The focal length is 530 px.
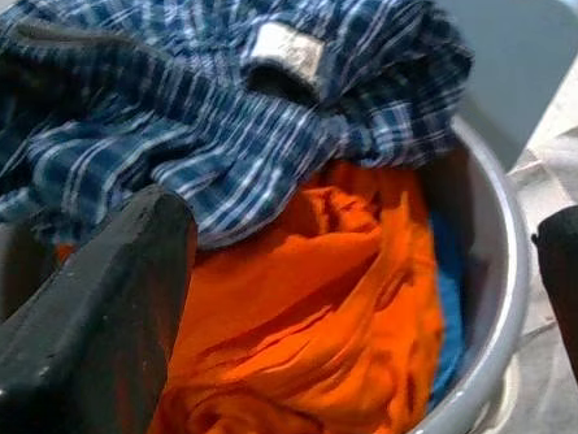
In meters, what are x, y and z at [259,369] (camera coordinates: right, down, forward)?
(-0.013, 0.071, 0.247)

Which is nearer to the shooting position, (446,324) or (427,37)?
(427,37)

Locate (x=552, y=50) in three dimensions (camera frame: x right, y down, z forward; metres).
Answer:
(0.194, -0.123, 0.371)

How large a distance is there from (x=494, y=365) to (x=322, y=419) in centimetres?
8.8

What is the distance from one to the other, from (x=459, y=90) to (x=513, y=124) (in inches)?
5.23

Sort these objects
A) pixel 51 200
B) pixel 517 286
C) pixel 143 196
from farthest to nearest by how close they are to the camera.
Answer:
pixel 517 286 → pixel 51 200 → pixel 143 196

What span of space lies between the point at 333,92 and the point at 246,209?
0.308 feet

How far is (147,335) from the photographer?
3.08 inches

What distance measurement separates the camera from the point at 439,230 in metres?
0.381

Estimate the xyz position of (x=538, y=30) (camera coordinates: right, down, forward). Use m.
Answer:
(0.182, -0.136, 0.368)

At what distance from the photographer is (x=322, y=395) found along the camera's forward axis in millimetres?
256

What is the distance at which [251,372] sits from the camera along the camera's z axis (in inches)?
9.73

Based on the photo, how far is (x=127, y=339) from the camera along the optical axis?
71mm

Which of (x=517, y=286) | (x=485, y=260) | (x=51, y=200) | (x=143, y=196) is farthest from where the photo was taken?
(x=485, y=260)

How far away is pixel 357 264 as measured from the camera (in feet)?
0.910

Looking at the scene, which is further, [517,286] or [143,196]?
[517,286]

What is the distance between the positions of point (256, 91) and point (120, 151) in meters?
0.074

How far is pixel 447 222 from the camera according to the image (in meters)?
0.379

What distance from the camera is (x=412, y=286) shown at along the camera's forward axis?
1.032 ft

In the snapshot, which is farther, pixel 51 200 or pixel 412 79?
pixel 412 79

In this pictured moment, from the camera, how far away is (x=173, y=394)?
10.09 inches

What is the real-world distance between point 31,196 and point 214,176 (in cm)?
8.2

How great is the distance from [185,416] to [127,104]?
15.3cm
